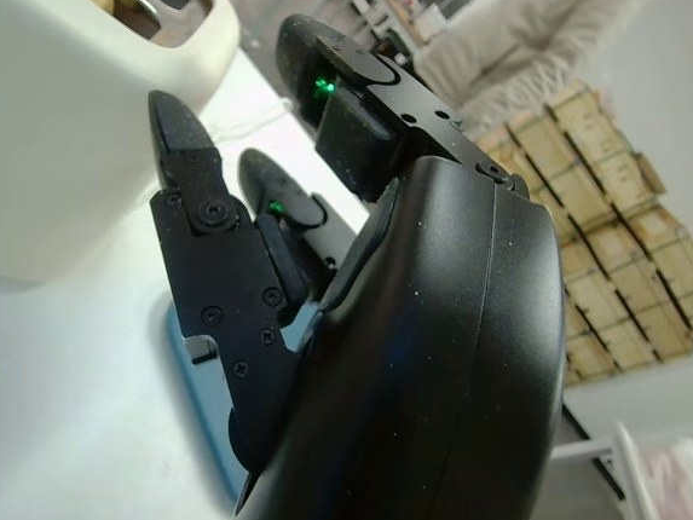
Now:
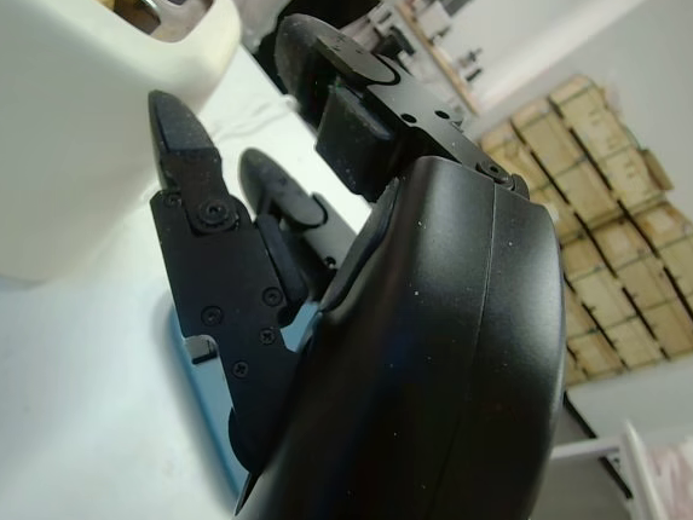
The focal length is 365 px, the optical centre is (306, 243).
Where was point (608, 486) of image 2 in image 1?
[601, 488]
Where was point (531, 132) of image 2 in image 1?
[526, 135]
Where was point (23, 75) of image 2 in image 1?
[23, 78]
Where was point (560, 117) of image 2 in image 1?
[555, 121]
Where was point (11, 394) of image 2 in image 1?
[7, 396]
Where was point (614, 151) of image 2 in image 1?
[608, 155]
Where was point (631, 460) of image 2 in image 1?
[624, 461]
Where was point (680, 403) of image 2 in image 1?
[672, 405]
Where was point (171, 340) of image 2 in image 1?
[167, 341]
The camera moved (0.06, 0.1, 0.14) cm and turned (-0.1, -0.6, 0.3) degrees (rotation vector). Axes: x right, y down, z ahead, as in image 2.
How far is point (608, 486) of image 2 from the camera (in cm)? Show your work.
Match in image 1: (601, 488)
Lens distortion: too large to triangulate
Depth ≈ 272.3 cm
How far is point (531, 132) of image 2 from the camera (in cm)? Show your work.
Match in image 1: (526, 135)
Lens distortion: small
With the camera's turn undone = (526, 135) rotated by (0.1, 0.6, -0.3) degrees = (531, 132)
Disparity in x = 531 − 531 = 0 px, too small to triangulate
Depth ≈ 243.7 cm
